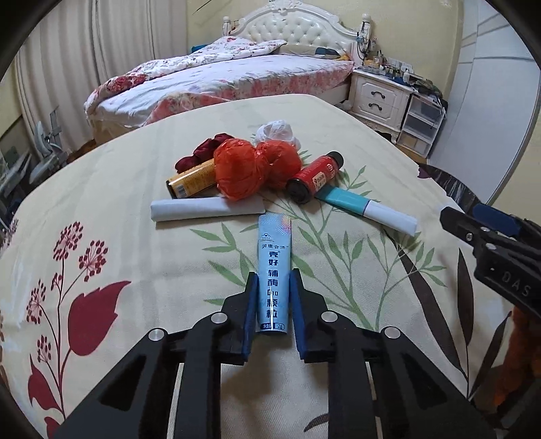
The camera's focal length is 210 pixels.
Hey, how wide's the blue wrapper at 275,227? 1.8 centimetres
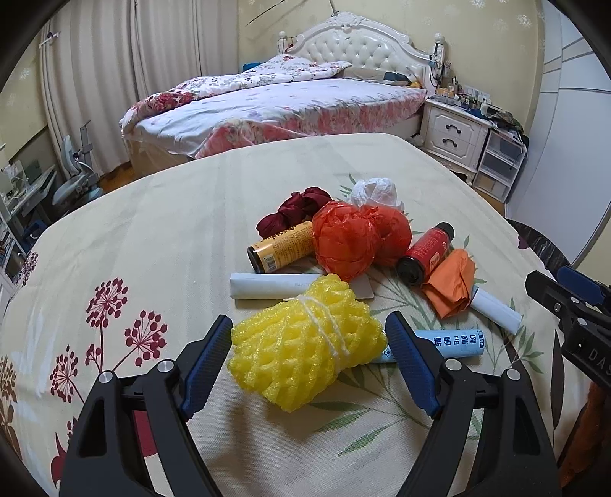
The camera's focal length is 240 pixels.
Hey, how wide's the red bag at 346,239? 4.7 centimetres
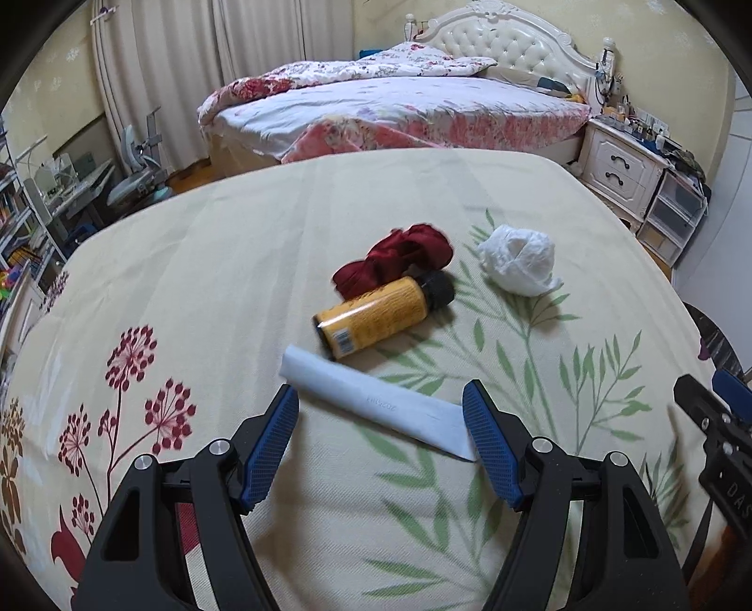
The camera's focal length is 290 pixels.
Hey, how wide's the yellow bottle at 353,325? 2.2 centimetres
